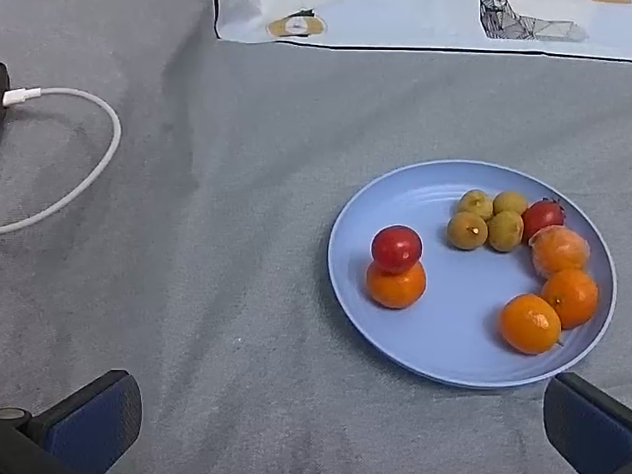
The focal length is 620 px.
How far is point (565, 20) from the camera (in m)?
0.663
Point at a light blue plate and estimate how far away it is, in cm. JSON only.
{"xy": [445, 338], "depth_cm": 38.4}
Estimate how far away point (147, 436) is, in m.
0.337
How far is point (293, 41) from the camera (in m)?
0.625
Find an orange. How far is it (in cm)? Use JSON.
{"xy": [529, 323], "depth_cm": 36.4}
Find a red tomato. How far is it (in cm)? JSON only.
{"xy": [394, 247], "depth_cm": 36.9}
